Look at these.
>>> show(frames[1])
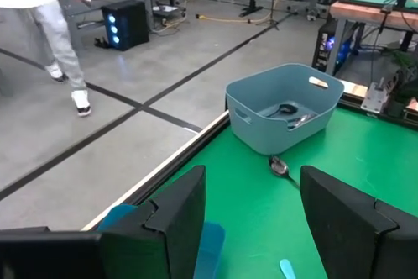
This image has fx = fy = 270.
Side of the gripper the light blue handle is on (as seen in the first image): right
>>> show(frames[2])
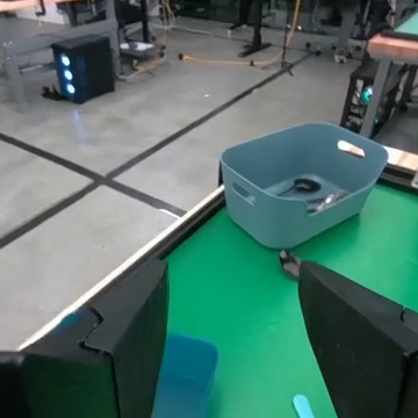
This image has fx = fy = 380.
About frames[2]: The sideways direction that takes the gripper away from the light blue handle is left.
